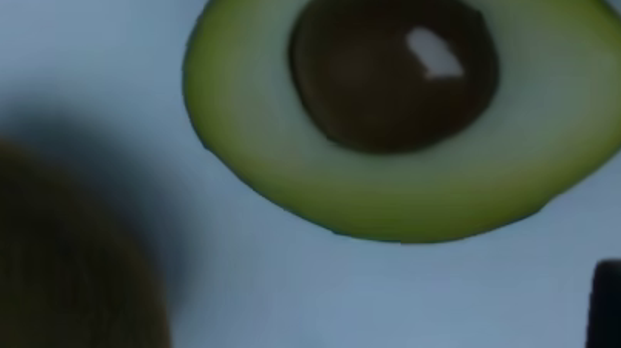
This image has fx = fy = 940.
A curtain drawn sideways across the camera's view hides the brown kiwi sooner than the green fruit at (x=404, y=71). Was it drawn from the left or right? Answer: left
If the robot was trying to centre the brown kiwi, did its aim overshoot to the left? Answer: no
